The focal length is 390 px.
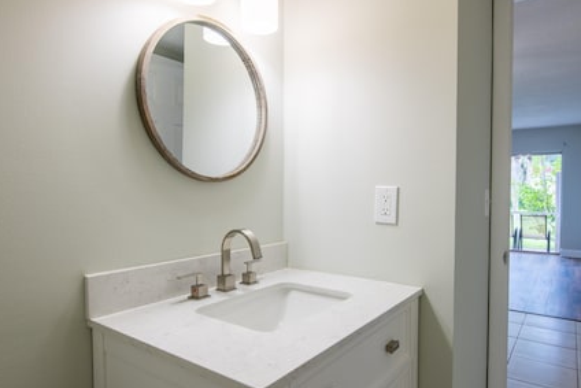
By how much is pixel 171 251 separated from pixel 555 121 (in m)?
6.96

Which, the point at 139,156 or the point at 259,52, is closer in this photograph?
the point at 139,156

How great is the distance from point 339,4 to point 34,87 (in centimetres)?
106

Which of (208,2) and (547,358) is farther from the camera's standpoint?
(547,358)

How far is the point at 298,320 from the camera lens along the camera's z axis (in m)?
1.30

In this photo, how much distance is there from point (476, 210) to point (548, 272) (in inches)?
196

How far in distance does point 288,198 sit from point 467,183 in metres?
0.69

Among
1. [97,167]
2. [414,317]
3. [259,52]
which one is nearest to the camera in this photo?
[97,167]

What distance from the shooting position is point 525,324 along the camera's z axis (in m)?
3.31

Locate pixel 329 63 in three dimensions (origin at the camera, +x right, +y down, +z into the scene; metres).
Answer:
(0.15, -0.50, 1.49)

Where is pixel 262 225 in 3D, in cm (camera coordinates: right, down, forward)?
(-11, 13, 154)

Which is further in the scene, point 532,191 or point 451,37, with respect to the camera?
point 532,191

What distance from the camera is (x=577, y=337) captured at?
3.02 metres

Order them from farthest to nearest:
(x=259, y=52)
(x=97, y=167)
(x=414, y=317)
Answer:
(x=259, y=52) > (x=414, y=317) > (x=97, y=167)

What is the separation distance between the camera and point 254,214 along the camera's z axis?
1.51 metres

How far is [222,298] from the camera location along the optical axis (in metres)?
1.21

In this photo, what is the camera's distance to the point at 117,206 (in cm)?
109

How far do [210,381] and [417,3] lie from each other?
1266 mm

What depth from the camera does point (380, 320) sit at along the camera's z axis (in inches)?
41.3

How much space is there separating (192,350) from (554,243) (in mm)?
8039

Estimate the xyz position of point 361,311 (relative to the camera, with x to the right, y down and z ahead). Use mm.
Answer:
(195, 323, 1052)

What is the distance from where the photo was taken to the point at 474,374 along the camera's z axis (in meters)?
1.51

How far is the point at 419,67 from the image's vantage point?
50.4 inches
